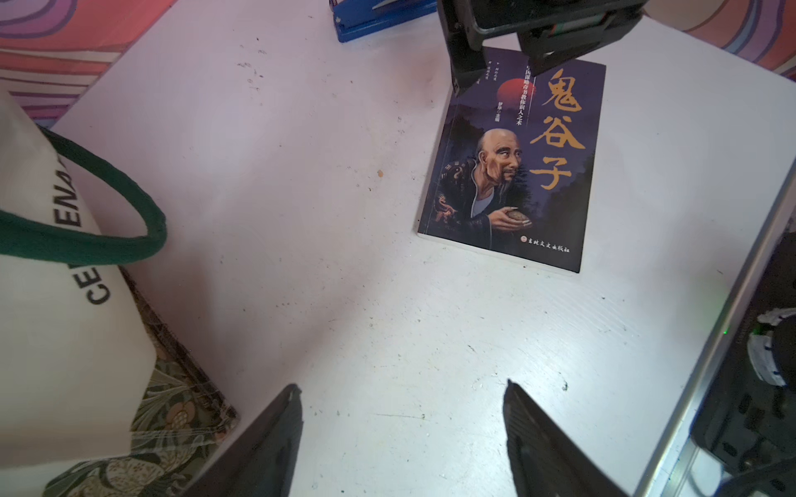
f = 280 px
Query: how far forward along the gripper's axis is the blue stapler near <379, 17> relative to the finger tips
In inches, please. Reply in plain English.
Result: The forward distance from the fingertips along the approach axis to the blue stapler near <379, 17> is 13.5 in.
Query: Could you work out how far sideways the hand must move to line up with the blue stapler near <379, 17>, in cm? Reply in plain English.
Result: To line the gripper up with the blue stapler near <379, 17>, it needs to move 2.3 cm left.
